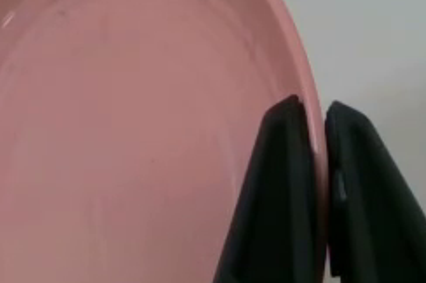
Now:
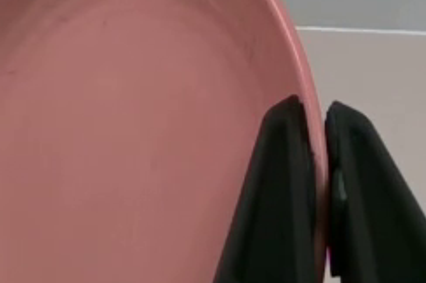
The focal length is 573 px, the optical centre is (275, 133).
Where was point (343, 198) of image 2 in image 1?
on the gripper
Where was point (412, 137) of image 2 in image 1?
out of view
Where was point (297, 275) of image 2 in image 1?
on the gripper
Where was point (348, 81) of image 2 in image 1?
out of view
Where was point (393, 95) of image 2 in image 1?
out of view
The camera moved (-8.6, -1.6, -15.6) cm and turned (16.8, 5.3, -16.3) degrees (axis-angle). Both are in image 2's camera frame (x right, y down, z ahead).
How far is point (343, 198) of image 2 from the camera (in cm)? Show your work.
Match in image 1: it moves with the camera, so can't triangulate
Estimated depth: about 10.0 cm
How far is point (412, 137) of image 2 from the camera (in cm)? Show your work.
Match in image 1: out of view, so can't triangulate
Estimated depth: about 54.8 cm
